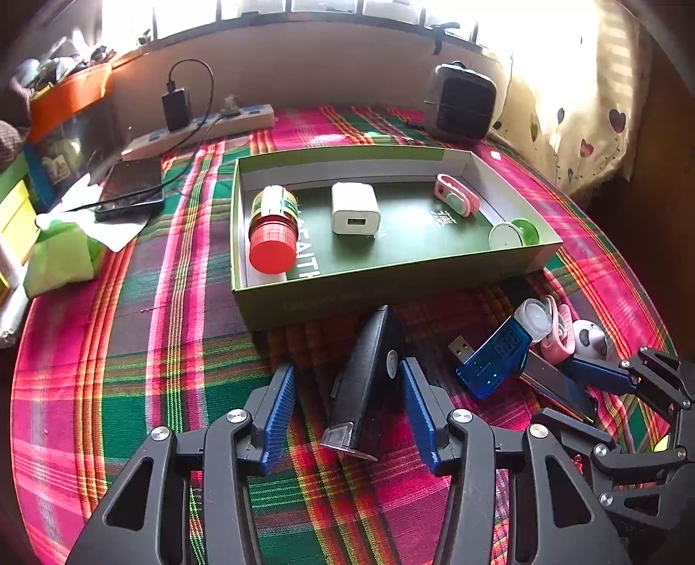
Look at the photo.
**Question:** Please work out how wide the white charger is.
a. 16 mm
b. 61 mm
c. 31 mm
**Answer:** c. 31 mm

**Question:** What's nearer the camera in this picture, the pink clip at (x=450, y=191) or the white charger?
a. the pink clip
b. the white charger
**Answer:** b. the white charger

